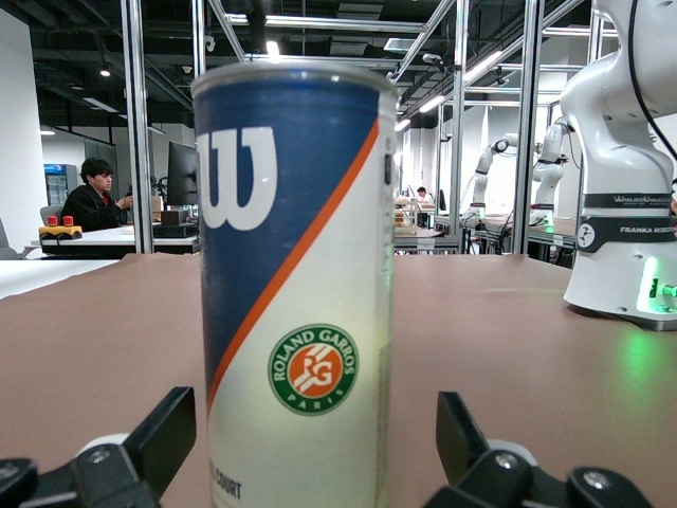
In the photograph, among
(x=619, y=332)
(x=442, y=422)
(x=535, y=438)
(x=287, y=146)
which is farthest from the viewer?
(x=619, y=332)

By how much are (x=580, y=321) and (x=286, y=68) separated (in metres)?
0.62

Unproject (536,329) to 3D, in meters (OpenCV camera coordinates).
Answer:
(0.266, 0.097, 0.556)

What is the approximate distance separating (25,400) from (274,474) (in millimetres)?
339

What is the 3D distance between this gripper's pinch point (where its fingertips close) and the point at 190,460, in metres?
0.16

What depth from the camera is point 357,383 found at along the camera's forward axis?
13.8 centimetres

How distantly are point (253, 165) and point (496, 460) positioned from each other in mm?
104

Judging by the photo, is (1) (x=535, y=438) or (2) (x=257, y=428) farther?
(1) (x=535, y=438)

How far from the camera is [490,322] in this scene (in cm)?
59.3

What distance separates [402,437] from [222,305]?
8.87 inches

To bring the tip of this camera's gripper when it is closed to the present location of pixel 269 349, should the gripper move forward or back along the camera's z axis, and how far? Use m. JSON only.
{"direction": "back", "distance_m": 0.035}

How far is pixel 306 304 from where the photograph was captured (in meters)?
0.13

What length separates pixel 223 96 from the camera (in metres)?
0.12

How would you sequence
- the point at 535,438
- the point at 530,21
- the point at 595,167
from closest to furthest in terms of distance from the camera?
the point at 535,438, the point at 595,167, the point at 530,21

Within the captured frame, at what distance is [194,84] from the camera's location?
0.13m

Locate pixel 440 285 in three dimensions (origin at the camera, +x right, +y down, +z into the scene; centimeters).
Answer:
(20.3, 5.5, 84.5)

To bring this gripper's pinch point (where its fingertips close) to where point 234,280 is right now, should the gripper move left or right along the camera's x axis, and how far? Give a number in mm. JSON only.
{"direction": "left", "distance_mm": 24}

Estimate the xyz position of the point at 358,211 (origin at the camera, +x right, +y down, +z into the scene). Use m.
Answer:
(0.005, -0.015, 0.128)

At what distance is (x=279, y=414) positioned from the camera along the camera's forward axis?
132mm

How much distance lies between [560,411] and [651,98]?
0.46m

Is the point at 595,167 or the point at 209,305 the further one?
the point at 595,167

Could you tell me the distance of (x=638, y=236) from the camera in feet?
1.87

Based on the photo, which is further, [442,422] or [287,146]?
[442,422]

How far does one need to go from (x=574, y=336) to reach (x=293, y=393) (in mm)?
516

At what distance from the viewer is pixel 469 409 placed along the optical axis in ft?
1.14

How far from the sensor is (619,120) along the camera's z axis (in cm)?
58.9

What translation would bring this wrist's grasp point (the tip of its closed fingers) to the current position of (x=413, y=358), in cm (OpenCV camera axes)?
(9.0, 4.9, 29.3)
